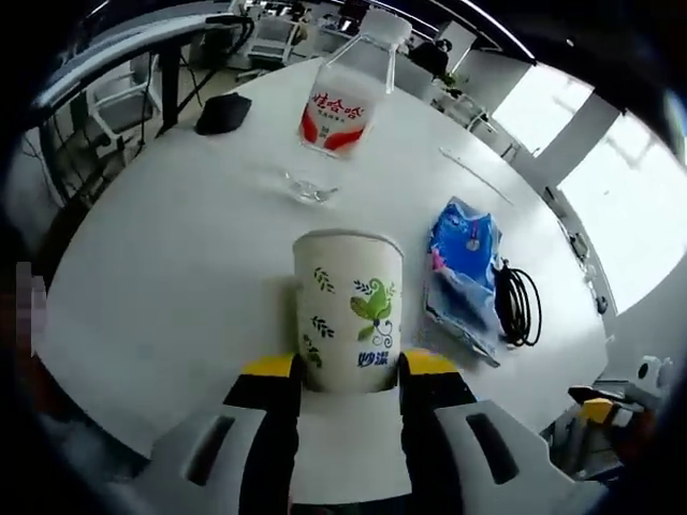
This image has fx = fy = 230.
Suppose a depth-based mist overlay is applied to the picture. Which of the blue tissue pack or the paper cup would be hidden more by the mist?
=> the blue tissue pack
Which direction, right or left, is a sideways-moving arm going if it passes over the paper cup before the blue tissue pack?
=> right
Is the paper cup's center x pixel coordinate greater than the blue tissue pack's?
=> no
